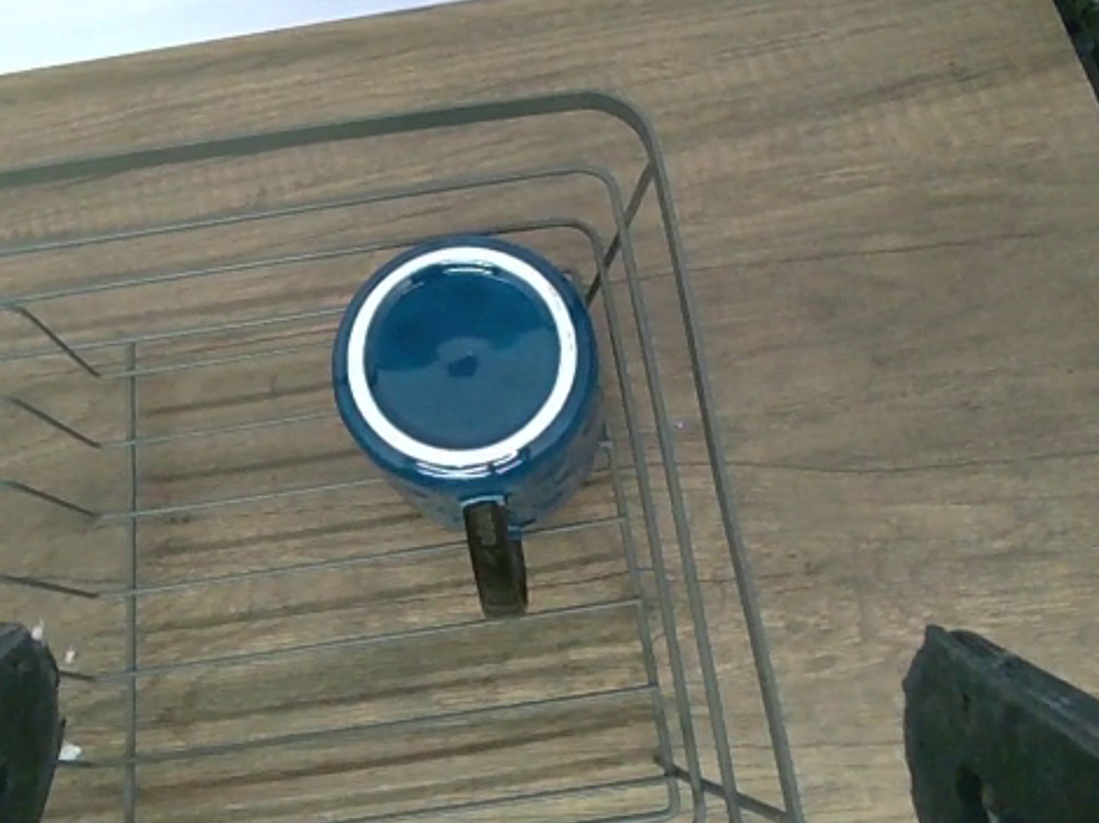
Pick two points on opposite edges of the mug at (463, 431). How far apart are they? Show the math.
Physical span ≈ 7.6 cm
Edges: (391, 486), (593, 334)
Span in the image = √((593 - 391)² + (486 - 334)²) = 253 px
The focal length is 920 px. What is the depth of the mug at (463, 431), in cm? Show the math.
Depth = focal length · physical span / span in the image = 920 · 7.6 / 253 = 27.6 cm
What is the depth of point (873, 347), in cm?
38.1
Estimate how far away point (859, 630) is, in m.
0.344
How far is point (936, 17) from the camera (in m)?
0.435
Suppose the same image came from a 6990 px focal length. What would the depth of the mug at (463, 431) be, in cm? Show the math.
Depth = focal length · physical span / span in the image = 6990 · 7.6 / 253 = 210.0 cm
